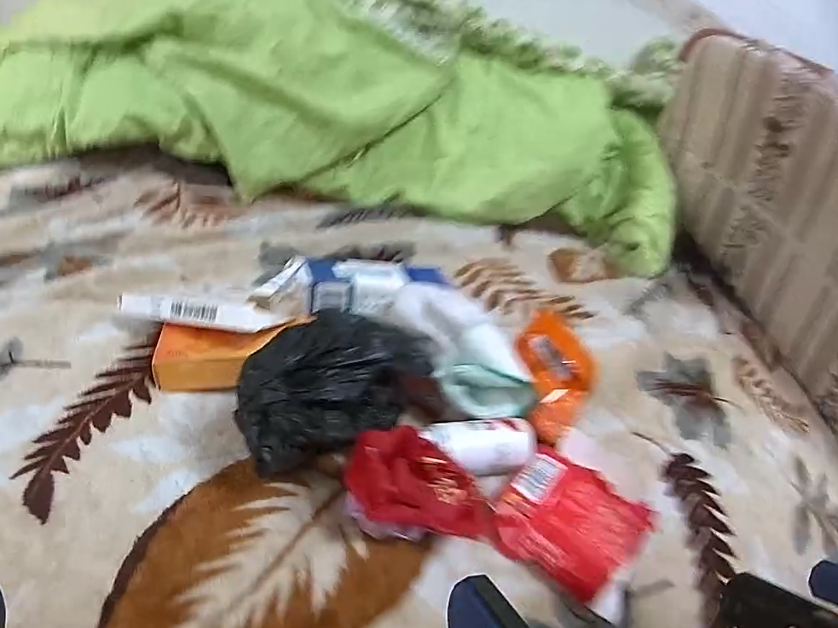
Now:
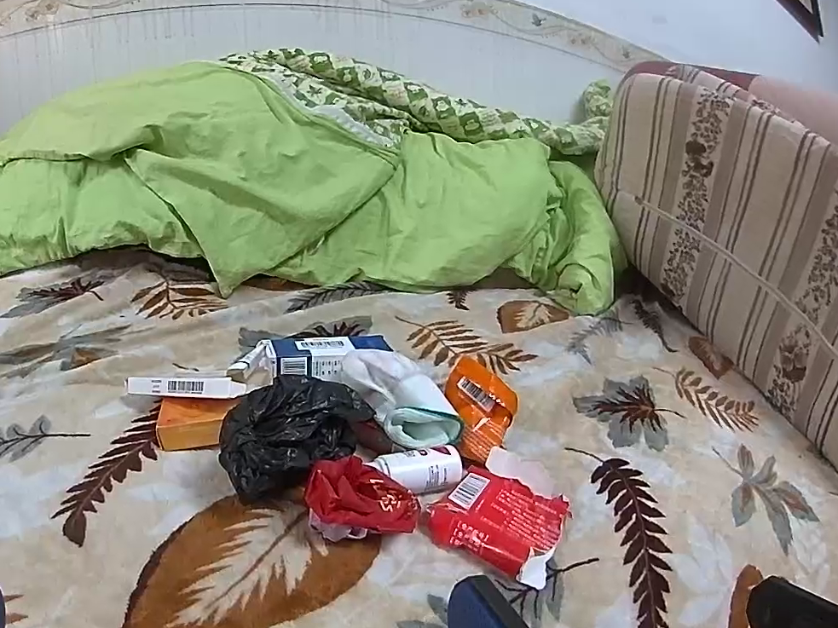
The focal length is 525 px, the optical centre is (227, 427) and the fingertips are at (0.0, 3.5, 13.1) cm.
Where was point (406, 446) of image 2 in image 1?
[468, 414]
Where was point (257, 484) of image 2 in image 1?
[285, 459]
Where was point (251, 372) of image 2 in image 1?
[278, 299]
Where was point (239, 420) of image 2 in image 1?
[268, 368]
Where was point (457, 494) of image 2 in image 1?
[524, 482]
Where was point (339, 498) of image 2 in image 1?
[395, 490]
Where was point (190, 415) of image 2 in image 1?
[197, 348]
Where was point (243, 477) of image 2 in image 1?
[266, 447]
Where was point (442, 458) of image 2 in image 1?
[510, 435]
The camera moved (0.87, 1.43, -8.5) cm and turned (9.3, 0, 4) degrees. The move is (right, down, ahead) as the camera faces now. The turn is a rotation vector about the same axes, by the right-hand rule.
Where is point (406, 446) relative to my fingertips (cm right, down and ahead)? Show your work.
Same point in image 1: (468, 414)
Lens distortion: too large to triangulate
Estimated depth ≈ 36.1 cm
Right of the camera ≈ 12.8 cm
Down from the camera ≈ 1.3 cm
From the fingertips = (right, down, depth) − fingertips = (12.8, 1.3, 36.1) − (0.0, 3.5, 13.1) = (12.8, -2.2, 23.0) cm
Between the fingers? no
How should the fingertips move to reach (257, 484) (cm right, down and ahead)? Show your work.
Same point in image 1: (285, 459)
Lens distortion: small
With the camera's turn undone = (285, 459) rotated by (-9.3, 0, -4) degrees = (291, 542)
Shift in y = 542 − 484 = 58 px
Pixels from centre = 542 − 427 = 115 px
Depth = (focal length × move down − pixels from centre × move ahead) / shift = (525 × 1.43 − 115 × (-8.5)) / 58 = (750.75 − (-977.5)) / 58 = 1728.25 / 58 = 29.8 cm
Right of the camera = (x − centre x) × depth / focal length = (257 − 227) × 29.8 / 525 = 1.7 cm
Down from the camera = (y − centre y) × depth / focal length = (484 − 427) × 29.8 / 525 = 3.2 cm
From the fingertips = (right, down, depth) − fingertips = (1.7, 3.2, 29.8) − (0.0, 3.5, 13.1) = (1.7, -0.3, 16.7) cm
Between the fingers? no
